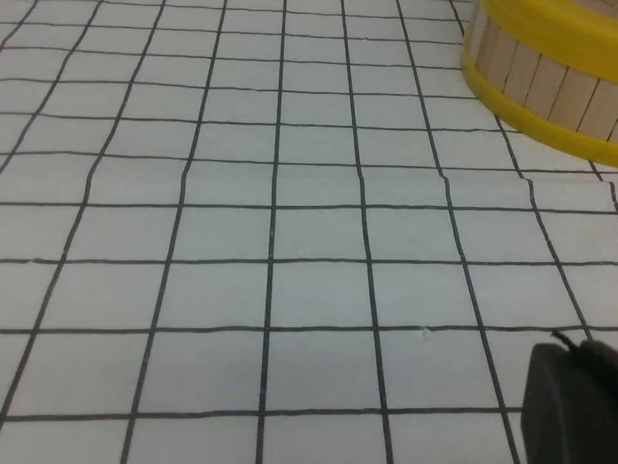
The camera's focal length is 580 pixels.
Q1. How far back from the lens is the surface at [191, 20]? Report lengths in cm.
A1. 46.5

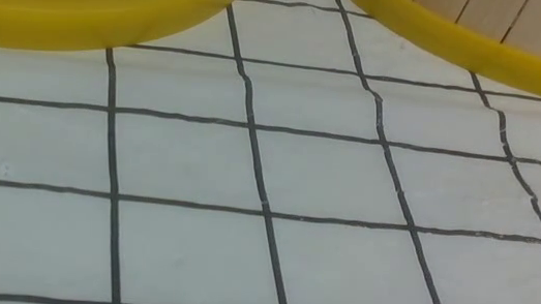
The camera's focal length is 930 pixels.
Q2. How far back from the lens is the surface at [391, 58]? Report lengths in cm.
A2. 37.2

